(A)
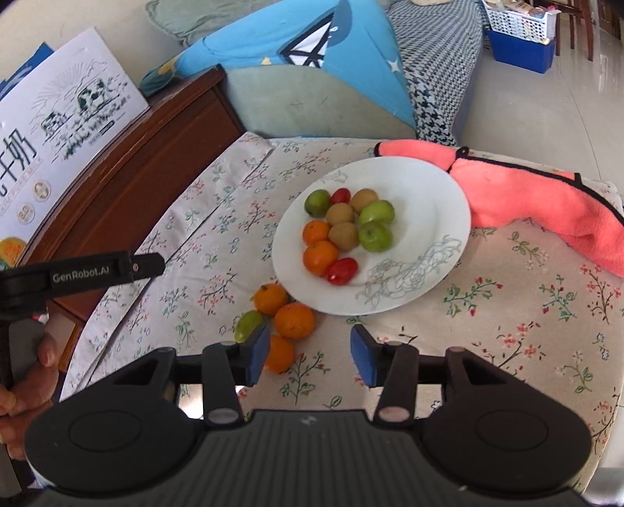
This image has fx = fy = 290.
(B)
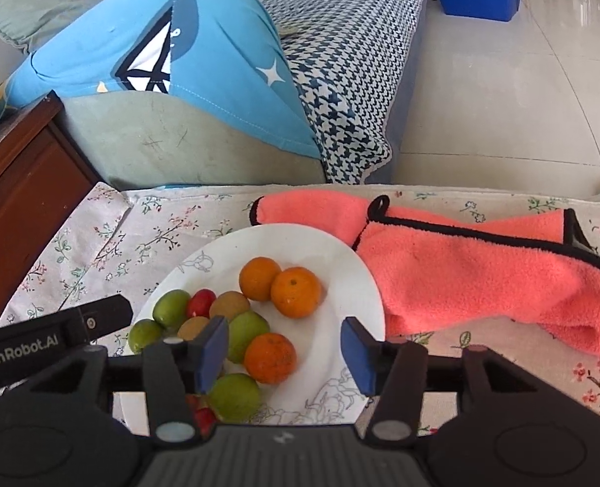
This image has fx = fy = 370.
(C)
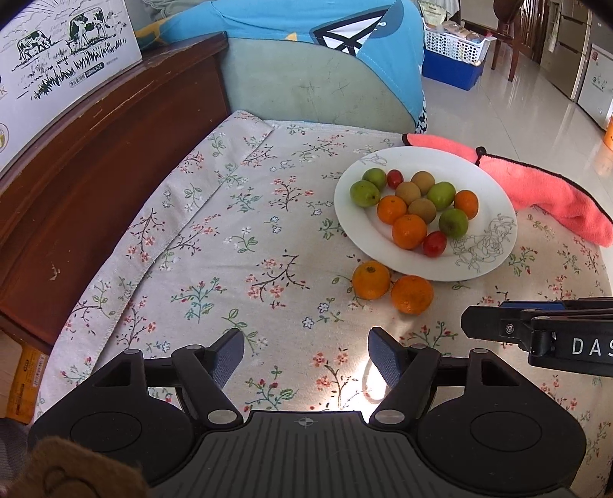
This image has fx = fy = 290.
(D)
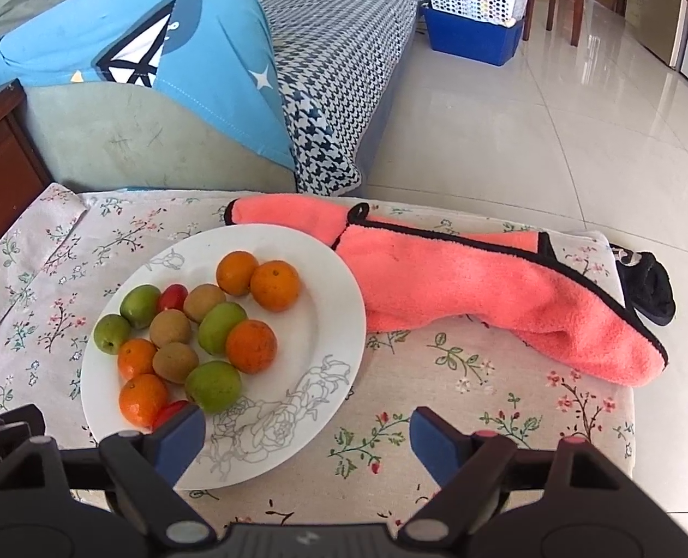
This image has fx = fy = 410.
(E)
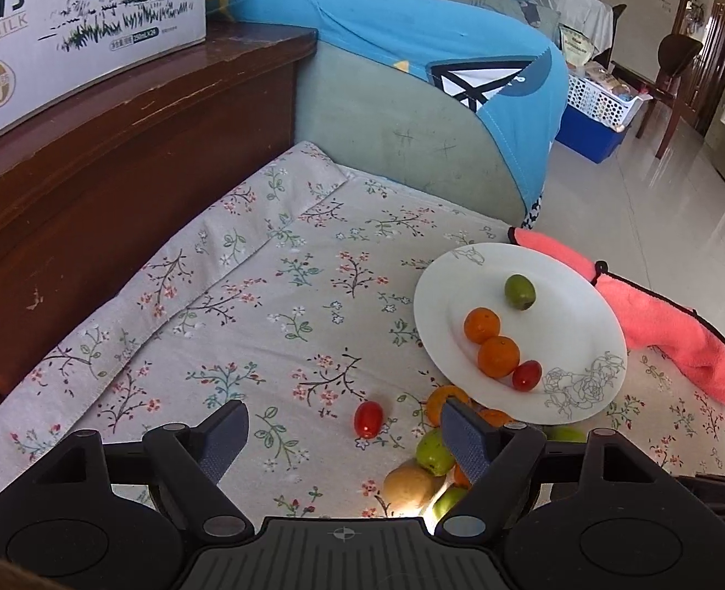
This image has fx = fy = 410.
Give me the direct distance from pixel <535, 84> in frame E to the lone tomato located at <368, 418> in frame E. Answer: 372 millimetres
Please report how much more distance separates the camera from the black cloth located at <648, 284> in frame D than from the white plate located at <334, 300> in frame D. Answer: 329 millimetres
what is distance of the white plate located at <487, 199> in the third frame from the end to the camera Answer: 280 millimetres
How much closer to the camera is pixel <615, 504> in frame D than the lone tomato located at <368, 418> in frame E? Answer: 208 millimetres
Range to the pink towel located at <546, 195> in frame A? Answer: 187 millimetres
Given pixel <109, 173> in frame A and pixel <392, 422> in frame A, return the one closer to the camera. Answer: pixel <392, 422> in frame A
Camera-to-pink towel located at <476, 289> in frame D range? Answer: 233 millimetres
